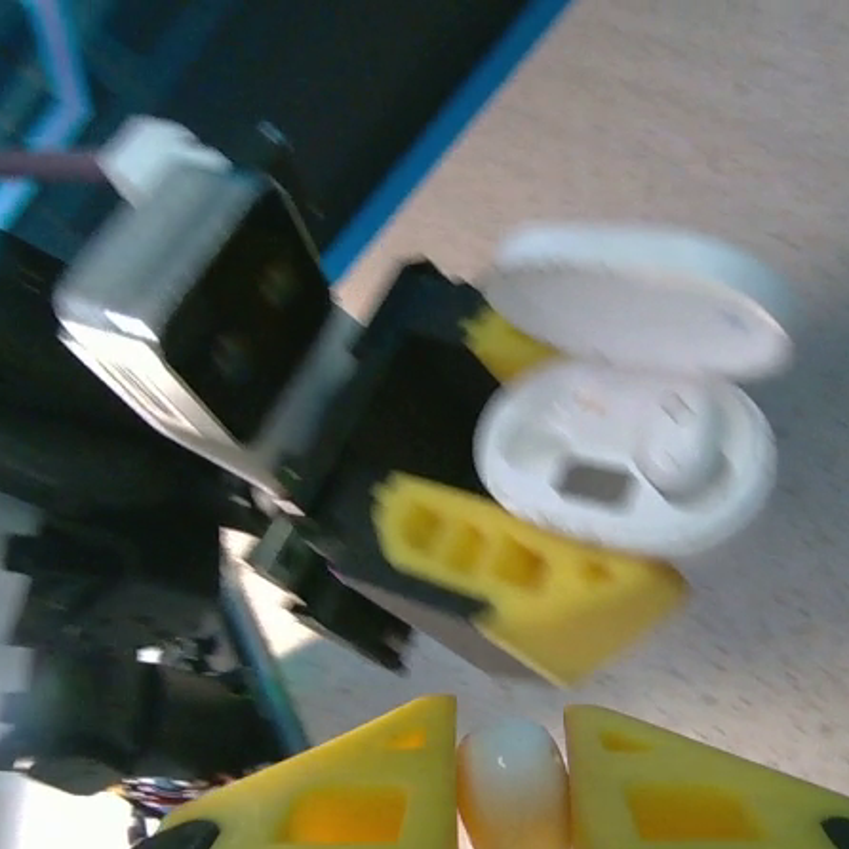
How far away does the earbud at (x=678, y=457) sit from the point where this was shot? Seen from the camera, the earbud at (x=678, y=457) lies at a depth of 13.6 centimetres.
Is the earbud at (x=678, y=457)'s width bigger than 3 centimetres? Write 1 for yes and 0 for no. 0
